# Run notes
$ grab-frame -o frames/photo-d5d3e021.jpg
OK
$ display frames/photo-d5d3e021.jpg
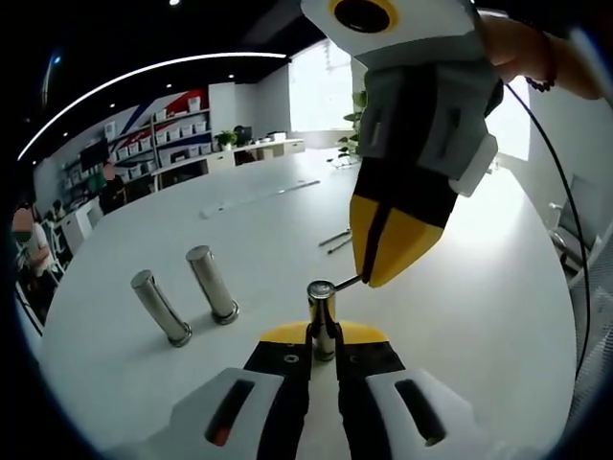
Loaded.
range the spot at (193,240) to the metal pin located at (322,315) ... 27 centimeters
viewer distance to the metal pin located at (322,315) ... 10 centimeters
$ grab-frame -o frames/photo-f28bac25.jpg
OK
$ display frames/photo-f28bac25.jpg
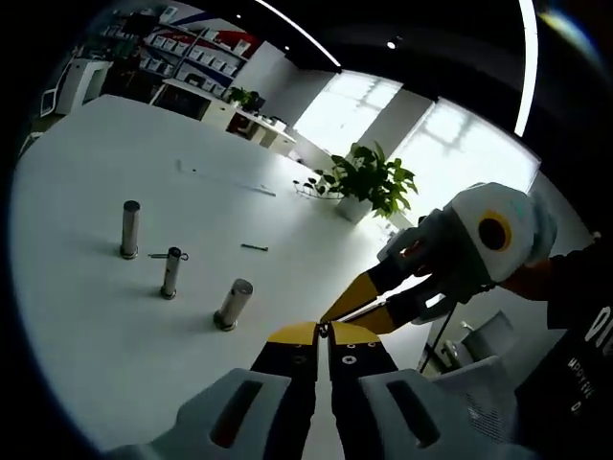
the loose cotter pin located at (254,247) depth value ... 33 centimeters
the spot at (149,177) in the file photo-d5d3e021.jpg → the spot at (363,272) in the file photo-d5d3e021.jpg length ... 516 centimeters
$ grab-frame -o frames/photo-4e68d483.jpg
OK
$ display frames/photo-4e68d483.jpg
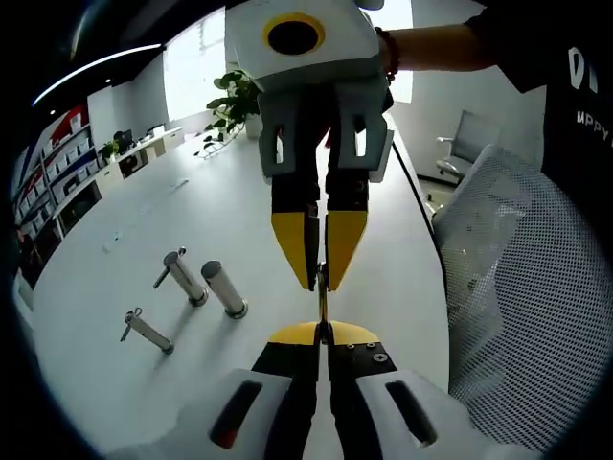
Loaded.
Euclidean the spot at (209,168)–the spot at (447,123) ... 246 centimeters
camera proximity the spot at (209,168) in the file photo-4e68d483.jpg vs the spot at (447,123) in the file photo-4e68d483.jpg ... the spot at (209,168) in the file photo-4e68d483.jpg
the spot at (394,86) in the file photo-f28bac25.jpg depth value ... 275 centimeters
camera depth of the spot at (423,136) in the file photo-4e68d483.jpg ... 197 centimeters
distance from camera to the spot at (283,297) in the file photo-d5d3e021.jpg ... 17 centimeters
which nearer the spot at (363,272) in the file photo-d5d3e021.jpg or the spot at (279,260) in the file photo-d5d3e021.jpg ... the spot at (363,272) in the file photo-d5d3e021.jpg
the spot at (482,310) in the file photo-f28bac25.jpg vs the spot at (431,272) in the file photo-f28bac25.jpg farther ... the spot at (482,310) in the file photo-f28bac25.jpg
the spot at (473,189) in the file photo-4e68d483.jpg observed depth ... 22 centimeters
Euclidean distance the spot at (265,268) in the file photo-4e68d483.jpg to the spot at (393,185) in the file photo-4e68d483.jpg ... 30 centimeters
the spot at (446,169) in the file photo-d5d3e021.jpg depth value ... 7 centimeters
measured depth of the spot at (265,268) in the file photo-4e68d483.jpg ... 23 centimeters
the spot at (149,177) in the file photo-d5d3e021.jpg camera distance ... 328 centimeters
